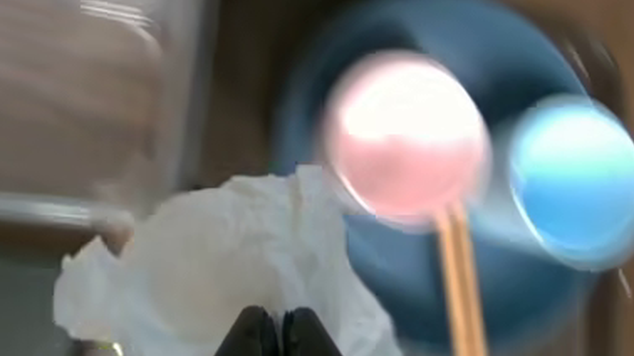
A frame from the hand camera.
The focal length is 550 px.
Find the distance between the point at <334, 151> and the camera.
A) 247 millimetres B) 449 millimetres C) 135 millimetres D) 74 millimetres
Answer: A)
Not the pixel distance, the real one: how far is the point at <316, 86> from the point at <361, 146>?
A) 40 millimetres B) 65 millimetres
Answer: B)
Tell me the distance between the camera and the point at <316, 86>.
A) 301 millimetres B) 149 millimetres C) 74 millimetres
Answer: A)
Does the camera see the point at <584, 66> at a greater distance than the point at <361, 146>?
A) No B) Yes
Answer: B)
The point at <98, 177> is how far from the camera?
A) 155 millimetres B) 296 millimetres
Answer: B)
